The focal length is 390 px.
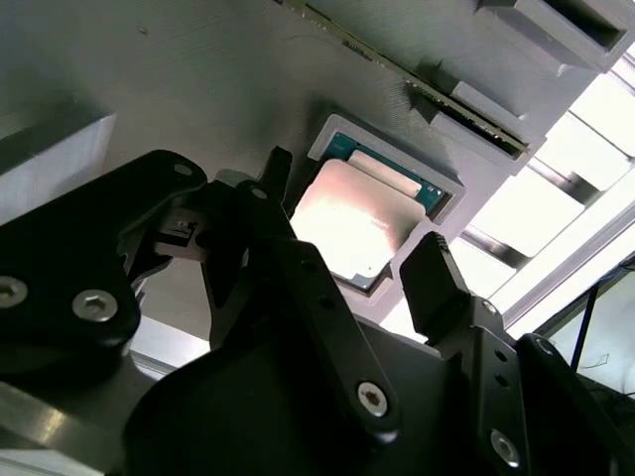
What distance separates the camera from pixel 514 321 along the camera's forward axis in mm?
202

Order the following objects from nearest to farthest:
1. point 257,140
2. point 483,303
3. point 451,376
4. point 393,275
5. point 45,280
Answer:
point 45,280
point 451,376
point 483,303
point 257,140
point 393,275

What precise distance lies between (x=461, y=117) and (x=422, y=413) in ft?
0.288

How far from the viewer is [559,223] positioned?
172mm

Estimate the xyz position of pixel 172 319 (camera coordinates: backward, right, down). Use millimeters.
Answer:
(-197, -73, 42)

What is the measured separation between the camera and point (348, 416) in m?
0.061

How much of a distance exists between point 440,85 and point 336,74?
0.035 metres

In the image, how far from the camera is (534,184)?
0.529 ft

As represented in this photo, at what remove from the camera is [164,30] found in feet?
0.417

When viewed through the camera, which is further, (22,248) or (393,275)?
(393,275)

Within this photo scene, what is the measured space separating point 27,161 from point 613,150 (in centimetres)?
20.3

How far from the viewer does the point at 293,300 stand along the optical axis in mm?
79

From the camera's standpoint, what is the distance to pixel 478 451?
0.066 meters

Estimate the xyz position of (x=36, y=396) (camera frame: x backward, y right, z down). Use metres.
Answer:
(-0.056, -0.040, 0.023)

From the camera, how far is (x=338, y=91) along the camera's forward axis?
0.448 feet

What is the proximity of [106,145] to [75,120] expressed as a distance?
17 millimetres

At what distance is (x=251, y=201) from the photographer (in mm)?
108

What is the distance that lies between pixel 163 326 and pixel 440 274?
5.79 inches

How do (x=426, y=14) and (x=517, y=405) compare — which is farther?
(x=426, y=14)

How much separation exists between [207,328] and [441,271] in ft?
0.404

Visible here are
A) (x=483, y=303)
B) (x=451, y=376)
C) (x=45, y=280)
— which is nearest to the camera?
(x=45, y=280)

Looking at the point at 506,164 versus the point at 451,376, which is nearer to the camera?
the point at 451,376

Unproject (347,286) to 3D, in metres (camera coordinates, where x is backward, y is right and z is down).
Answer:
(-0.167, 0.013, 0.021)
